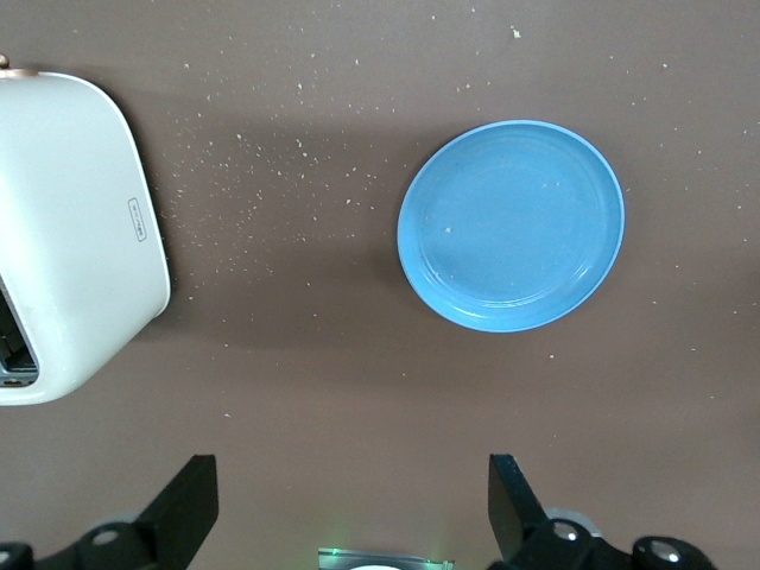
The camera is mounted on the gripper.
**how far forward along the approach axis is the blue plate @ (x=511, y=226) relative to the finger tips
Measure in cm.**
26.8 cm

**Distance between end-effector fingertips and the toaster @ (x=73, y=239), in cm?**
27.9 cm

**sideways and vertical correction to aim the gripper at the blue plate @ (x=511, y=226), in cm?**
12.7 cm right, then 9.8 cm up

